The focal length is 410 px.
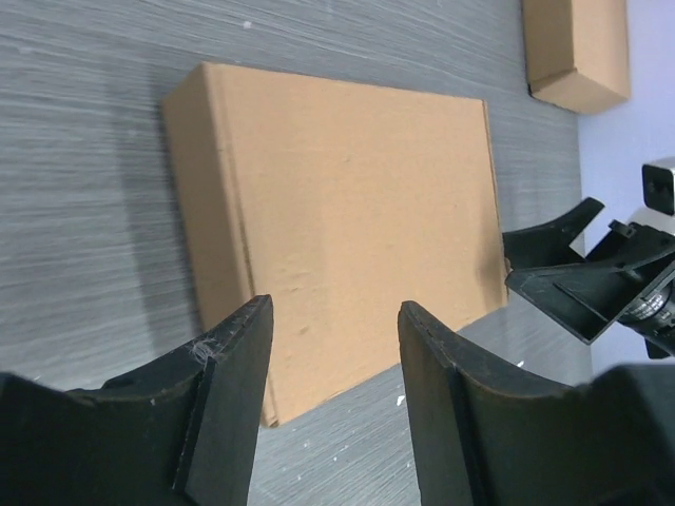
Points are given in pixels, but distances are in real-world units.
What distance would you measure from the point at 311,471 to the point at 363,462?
5.4 centimetres

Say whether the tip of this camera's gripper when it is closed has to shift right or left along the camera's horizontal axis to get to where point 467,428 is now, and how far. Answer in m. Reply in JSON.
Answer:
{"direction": "right", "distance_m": 0.024}

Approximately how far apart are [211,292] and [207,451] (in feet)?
0.52

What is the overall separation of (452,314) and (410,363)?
205 millimetres

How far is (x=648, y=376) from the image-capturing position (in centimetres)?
3.5

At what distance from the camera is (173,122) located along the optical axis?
0.742 ft

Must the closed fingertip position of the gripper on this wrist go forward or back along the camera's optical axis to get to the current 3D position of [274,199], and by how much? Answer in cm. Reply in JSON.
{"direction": "forward", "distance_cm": 6.1}

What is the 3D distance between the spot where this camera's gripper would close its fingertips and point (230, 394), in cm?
6.3

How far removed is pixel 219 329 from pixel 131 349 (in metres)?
0.14

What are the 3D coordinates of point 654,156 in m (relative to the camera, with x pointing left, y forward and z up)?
(-0.520, 0.671, 0.161)

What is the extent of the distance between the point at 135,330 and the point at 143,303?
1.5 cm

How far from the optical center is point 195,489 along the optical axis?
7.6 centimetres

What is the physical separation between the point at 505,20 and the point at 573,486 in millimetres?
607

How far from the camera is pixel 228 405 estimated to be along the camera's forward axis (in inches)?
3.58

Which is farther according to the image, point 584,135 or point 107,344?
point 584,135

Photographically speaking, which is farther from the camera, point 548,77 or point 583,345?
point 583,345

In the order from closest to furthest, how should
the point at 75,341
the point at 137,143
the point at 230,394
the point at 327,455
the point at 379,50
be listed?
the point at 230,394
the point at 75,341
the point at 137,143
the point at 327,455
the point at 379,50

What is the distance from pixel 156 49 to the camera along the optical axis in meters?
0.23

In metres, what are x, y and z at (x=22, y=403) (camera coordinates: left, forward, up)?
(0.029, 0.037, -0.013)

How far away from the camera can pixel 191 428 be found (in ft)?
0.23

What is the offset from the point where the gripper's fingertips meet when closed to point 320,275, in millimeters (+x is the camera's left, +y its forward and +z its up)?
(8, 79, 5)

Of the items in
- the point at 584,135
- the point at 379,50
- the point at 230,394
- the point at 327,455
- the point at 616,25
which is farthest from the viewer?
the point at 584,135

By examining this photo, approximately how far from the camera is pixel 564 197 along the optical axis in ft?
2.11

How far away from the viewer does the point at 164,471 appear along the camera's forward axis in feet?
0.21

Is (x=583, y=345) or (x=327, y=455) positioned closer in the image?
(x=327, y=455)

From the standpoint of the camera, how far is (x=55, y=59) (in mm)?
201

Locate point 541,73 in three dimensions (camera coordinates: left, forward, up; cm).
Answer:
(-27.0, 54.3, 24.1)
